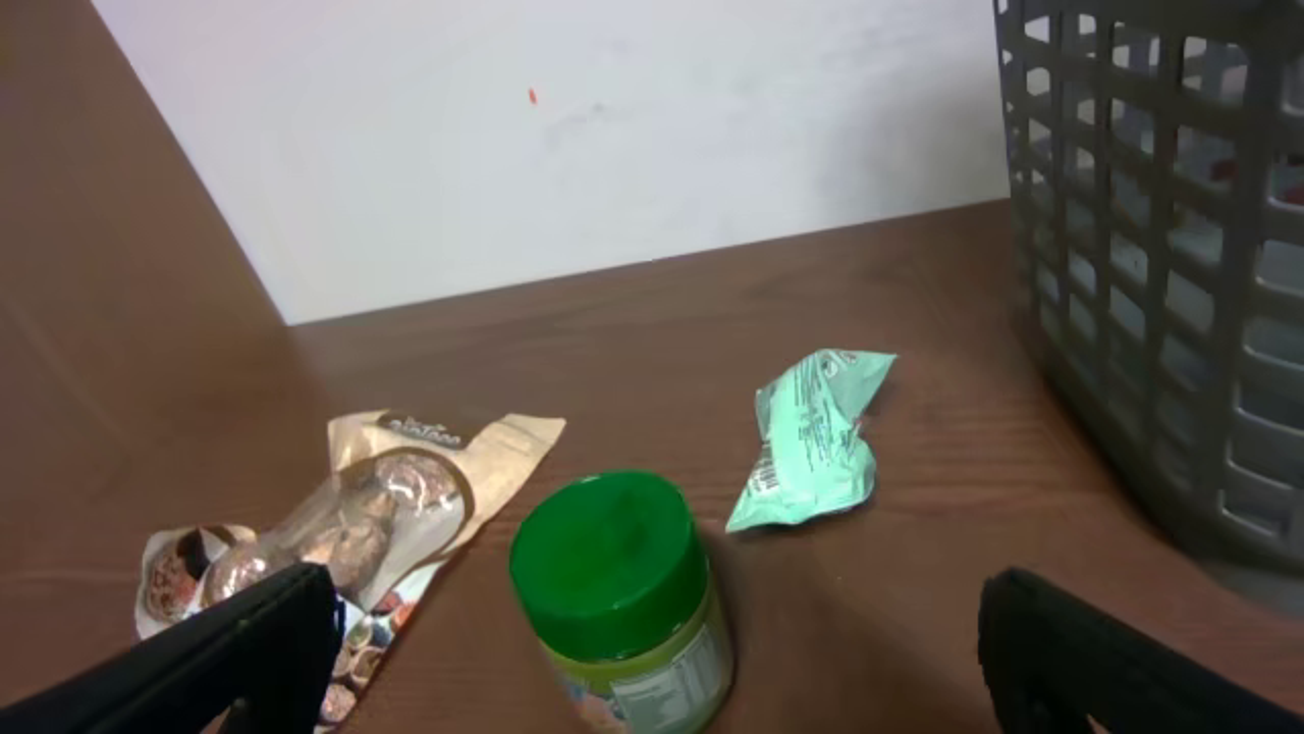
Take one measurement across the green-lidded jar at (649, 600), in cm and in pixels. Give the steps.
Real size ≈ 6.1 cm
Endpoints: (541, 641), (711, 578)
Size in pixels = √((711 − 541)² + (641 − 578)²) = 181 px
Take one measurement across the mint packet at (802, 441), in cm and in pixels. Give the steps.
Real size ≈ 4.9 cm
Endpoints: (761, 435), (870, 452)
Size in pixels = √((870 − 761)² + (452 − 435)²) = 110 px
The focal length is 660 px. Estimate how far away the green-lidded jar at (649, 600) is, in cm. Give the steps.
Distance from the camera = focal length × real size ÷ size in pixels = 660 × 6.1 ÷ 181 = 22.2 cm
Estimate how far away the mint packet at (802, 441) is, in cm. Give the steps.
Distance from the camera = focal length × real size ÷ size in pixels = 660 × 4.9 ÷ 110 = 29.4 cm
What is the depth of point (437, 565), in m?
0.346
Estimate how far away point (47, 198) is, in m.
0.513
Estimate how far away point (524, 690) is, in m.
0.282
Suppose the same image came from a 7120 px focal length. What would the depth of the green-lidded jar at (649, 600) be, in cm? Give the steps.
Distance from the camera = focal length × real size ÷ size in pixels = 7120 × 6.1 ÷ 181 = 240.0 cm
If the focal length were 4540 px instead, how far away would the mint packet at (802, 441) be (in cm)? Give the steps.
Distance from the camera = focal length × real size ÷ size in pixels = 4540 × 4.9 ÷ 110 = 202.2 cm
